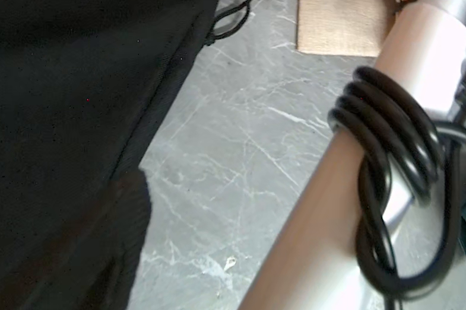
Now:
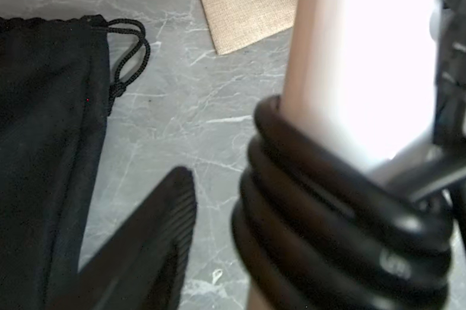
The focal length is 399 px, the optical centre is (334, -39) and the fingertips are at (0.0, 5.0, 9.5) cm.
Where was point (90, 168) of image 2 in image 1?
[168, 99]
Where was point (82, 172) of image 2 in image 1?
[161, 100]
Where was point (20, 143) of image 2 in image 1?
[120, 47]
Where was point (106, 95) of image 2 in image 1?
[202, 39]
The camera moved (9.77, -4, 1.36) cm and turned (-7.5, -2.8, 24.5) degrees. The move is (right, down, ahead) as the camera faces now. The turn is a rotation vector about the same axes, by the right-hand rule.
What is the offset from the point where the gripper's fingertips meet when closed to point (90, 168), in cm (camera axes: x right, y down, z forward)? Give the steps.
In image 1: (168, 99)
Lens distortion: small
Corrected for the turn = (168, 99) rotated by (7.5, 2.8, -24.5) degrees = (253, 91)
Parallax in x = 253 - 90 = 163 px
Pixels from centre = 253 - 334 = -81 px
Depth = (focal length * move right - pixels from centre * move ahead) / parallax = (399 * 9.77 - (-81) * 1.36) / 163 = (3898.23 - (-110.16)) / 163 = 4008.39 / 163 = 24.6 cm
Right of the camera: about -15.0 cm
Down from the camera: about 11.9 cm
Offset = (right, down, depth) - fingertips = (-15.0, 11.9, 24.6) - (0.0, 5.0, 9.5) = (-15.0, 6.9, 15.1) cm
Between the fingers? no
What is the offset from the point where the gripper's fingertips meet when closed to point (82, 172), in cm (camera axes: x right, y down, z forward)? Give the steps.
In image 1: (161, 100)
Lens distortion: small
Corrected for the turn = (161, 100) rotated by (7.5, 2.8, -24.5) degrees = (248, 94)
Parallax in x = 248 - 82 = 166 px
Pixels from centre = 248 - 334 = -86 px
Depth = (focal length * move right - pixels from centre * move ahead) / parallax = (399 * 9.77 - (-86) * 1.36) / 166 = (3898.23 - (-116.96)) / 166 = 4015.19 / 166 = 24.2 cm
Right of the camera: about -15.3 cm
Down from the camera: about 12.0 cm
Offset = (right, down, depth) - fingertips = (-15.3, 12.0, 24.2) - (0.0, 5.0, 9.5) = (-15.3, 7.0, 14.7) cm
Between the fingers? no
